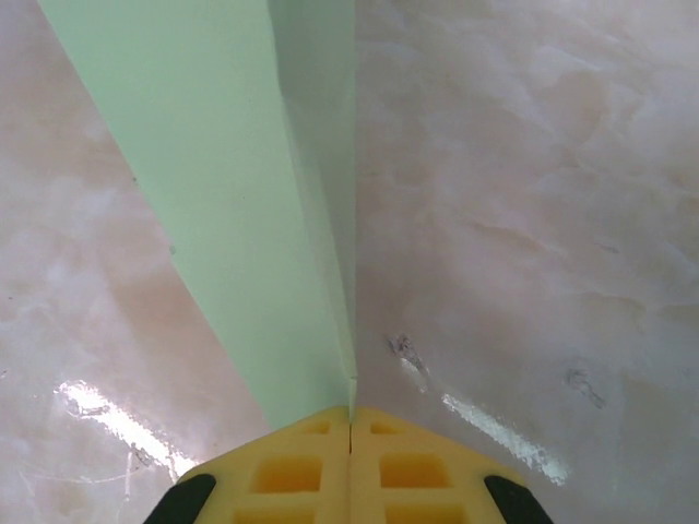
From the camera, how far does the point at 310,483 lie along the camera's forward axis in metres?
0.071

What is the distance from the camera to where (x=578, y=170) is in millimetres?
137

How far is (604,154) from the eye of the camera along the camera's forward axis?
0.451ft

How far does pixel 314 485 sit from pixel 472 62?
13.4 cm

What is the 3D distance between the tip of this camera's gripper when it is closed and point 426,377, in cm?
4.2

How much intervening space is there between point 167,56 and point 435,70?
89 mm

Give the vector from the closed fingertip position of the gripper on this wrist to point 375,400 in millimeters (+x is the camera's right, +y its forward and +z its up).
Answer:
(7, 34, -4)

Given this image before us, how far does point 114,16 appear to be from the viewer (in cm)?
14.3

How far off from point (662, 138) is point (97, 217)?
0.604 ft

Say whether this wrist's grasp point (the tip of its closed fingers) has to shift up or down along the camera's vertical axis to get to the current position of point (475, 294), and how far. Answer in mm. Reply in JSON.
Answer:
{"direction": "up", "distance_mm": 27}

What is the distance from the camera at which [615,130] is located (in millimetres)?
139

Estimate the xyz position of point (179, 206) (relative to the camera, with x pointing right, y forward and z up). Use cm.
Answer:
(-5.4, 13.6, 1.9)

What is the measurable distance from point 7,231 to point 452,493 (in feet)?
0.496

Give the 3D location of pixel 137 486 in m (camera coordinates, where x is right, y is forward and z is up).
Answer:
(-0.063, 0.125, -0.065)

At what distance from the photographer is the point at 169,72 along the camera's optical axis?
0.141m

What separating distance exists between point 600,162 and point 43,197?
0.589 feet

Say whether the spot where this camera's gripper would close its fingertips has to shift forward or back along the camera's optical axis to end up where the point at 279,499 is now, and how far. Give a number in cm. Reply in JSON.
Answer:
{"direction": "back", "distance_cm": 3.6}

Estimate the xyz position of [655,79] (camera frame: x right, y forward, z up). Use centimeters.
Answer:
(10.1, 14.1, 6.2)

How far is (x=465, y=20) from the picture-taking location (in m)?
0.143

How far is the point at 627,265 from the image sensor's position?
13.3cm

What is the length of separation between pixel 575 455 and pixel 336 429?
3.43 inches

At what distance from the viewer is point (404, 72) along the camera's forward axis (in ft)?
0.461
